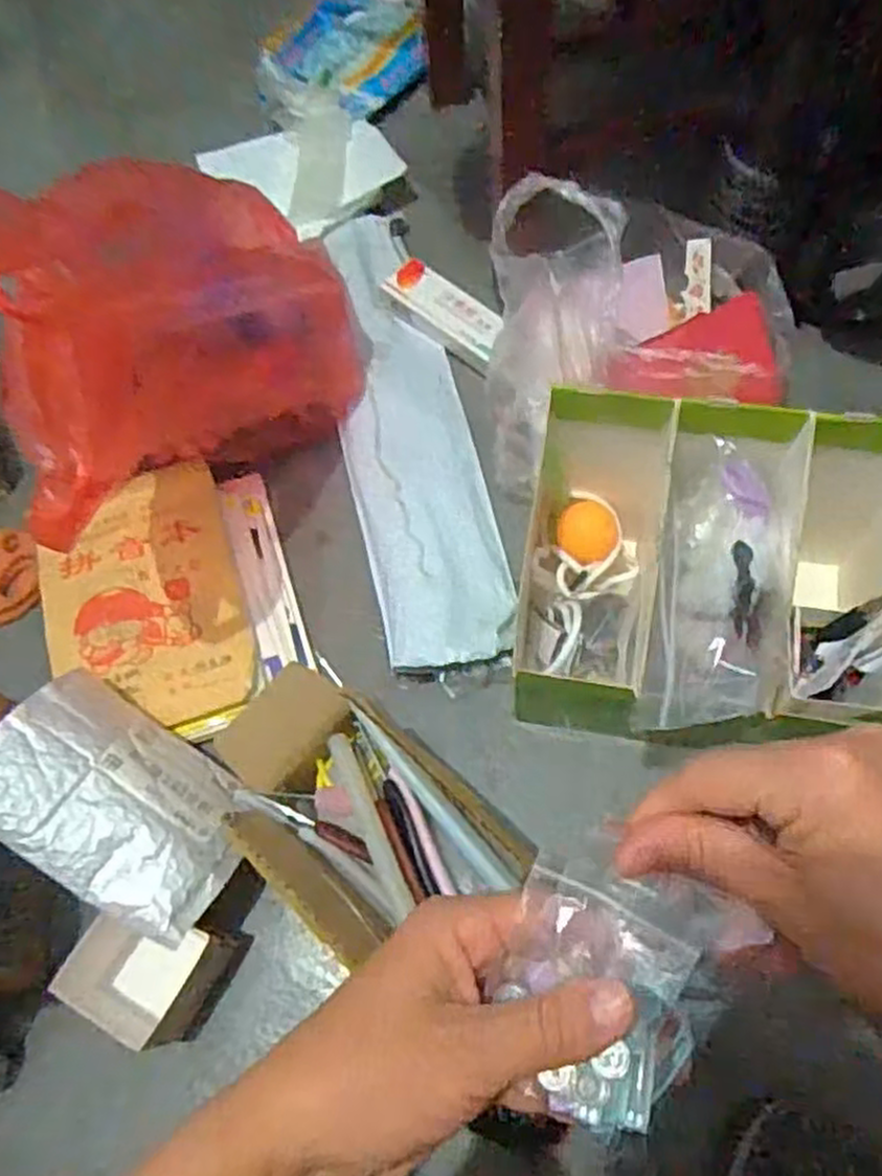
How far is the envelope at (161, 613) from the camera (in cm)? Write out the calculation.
Edges: (180, 463), (180, 730)
True size ≈ 18.2 cm
Size in pixels = 730 − 463 = 267 px
Focal length ≈ 800 px
Depth = focal length × true size / size in pixels = 800 × 18.2 / 267 = 54.5 cm
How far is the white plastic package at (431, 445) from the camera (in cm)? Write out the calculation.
Edges: (358, 217), (462, 664)
True size ≈ 34.7 cm
Size in pixels = √((462 − 358)² + (664 − 217)²) = 459 px
Depth = focal length × true size / size in pixels = 800 × 34.7 / 459 = 60.5 cm
